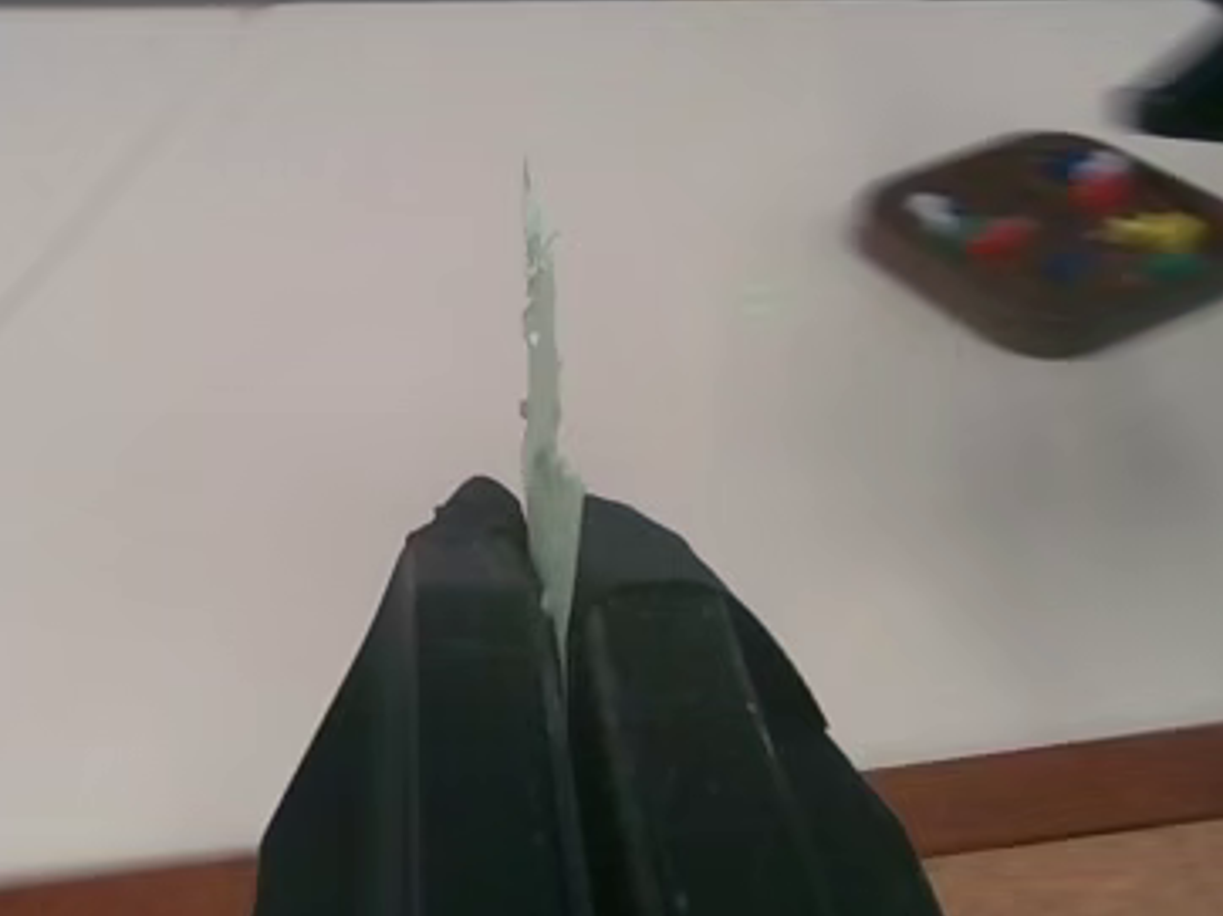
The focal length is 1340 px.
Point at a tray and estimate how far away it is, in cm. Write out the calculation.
Location: (903, 234)
Endpoints: (904, 172), (1190, 310)
Apparent span = sqrt((1190 - 904)^2 + (310 - 172)^2) = 318 px
Real span: about 8.9 cm
Distance from the camera = focal length * real span / apparent span = 1340 * 8.9 / 318 = 37.5 cm
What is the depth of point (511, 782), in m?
0.063
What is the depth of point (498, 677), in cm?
6.9
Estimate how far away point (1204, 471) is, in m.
0.311
